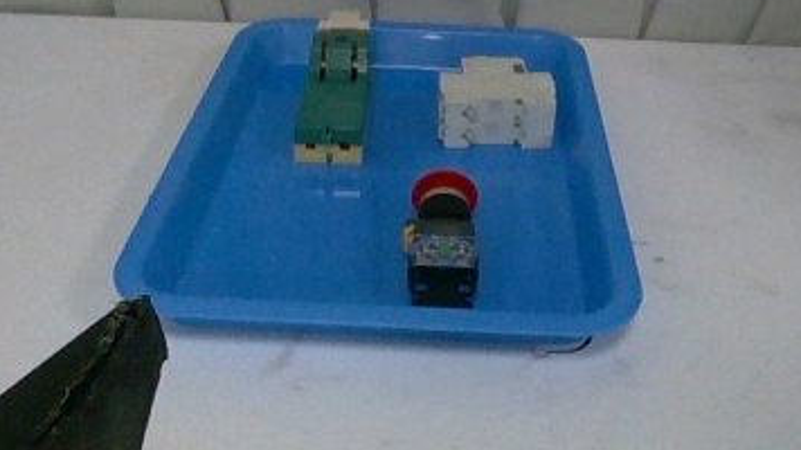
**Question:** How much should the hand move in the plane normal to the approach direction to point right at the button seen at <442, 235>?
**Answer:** left: 0.002 meters, then down: 0.215 meters

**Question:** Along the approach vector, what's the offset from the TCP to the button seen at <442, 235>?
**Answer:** 0.297 meters

